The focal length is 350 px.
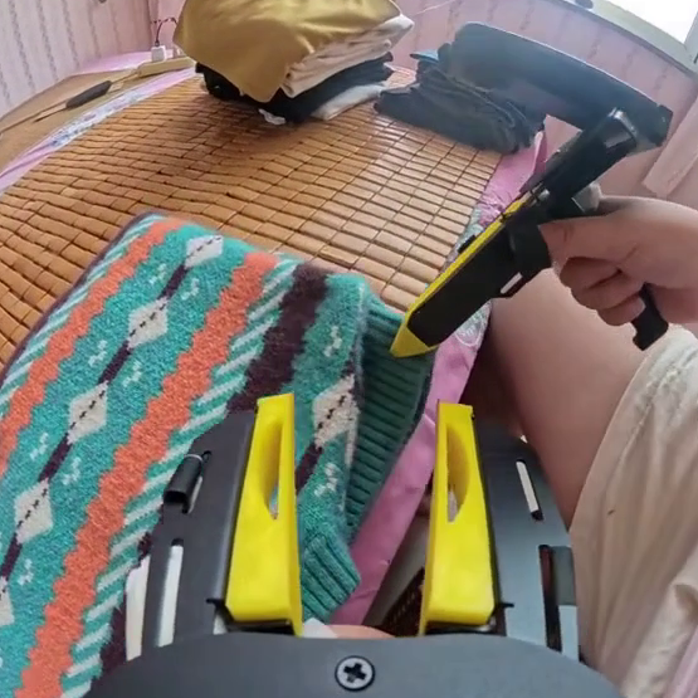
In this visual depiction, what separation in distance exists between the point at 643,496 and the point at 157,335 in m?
0.39

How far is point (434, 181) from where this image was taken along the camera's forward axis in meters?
0.51

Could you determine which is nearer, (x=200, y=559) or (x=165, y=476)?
(x=200, y=559)

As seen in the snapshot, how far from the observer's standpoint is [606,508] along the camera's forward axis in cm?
19.9

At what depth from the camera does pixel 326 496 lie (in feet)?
0.76

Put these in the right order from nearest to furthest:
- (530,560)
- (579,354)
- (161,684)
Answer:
(161,684), (530,560), (579,354)

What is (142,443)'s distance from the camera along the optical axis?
0.24 metres

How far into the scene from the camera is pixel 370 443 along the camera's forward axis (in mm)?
276

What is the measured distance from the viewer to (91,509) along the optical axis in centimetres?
20.9

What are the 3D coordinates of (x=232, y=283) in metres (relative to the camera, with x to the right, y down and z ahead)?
(-0.101, -0.058, 0.301)

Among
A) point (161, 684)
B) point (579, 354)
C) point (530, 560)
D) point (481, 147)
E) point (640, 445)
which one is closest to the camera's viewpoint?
point (161, 684)

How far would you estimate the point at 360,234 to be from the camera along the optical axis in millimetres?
434

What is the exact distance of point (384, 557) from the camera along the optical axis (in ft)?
0.87

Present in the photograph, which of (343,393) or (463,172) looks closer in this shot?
(343,393)

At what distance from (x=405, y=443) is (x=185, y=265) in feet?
0.82

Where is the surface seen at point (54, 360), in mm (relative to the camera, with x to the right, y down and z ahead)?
(-256, 1, 250)

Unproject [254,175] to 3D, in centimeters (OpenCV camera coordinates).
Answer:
(-14.3, -26.4, 50.1)

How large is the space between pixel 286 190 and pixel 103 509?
443mm

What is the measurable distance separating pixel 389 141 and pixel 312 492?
590mm

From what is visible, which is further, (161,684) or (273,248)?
(273,248)

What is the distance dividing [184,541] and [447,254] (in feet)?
1.38

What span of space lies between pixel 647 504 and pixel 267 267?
1.160 feet

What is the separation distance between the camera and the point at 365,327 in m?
0.29
